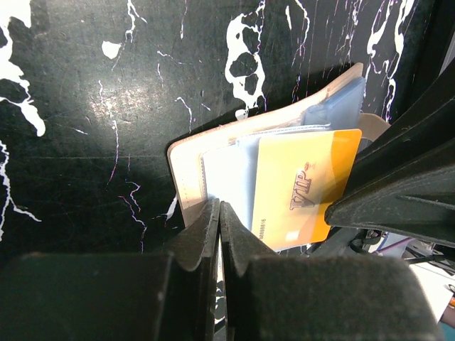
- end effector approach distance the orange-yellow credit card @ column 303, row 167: 12 mm
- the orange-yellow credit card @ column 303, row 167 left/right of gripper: right
